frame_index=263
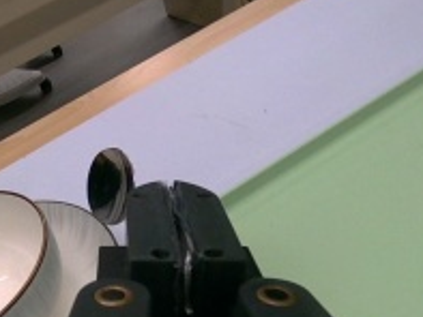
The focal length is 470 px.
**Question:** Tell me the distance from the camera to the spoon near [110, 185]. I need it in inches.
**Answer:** 8.0 inches

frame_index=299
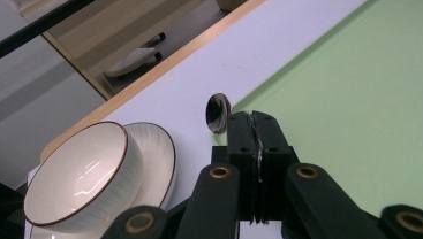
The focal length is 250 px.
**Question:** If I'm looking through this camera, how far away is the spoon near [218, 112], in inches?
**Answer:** 8.3 inches

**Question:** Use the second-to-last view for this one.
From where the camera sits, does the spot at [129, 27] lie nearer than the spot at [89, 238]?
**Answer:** no

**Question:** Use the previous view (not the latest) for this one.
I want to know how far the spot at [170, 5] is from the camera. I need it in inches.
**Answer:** 79.2 inches

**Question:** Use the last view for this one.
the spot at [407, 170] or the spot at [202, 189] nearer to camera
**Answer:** the spot at [202, 189]

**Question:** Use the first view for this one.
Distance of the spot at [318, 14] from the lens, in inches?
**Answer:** 20.4 inches

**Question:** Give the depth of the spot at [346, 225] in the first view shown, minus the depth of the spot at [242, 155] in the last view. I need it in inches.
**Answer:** 8.2 inches

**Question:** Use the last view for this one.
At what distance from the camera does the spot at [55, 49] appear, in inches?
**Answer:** 45.9 inches

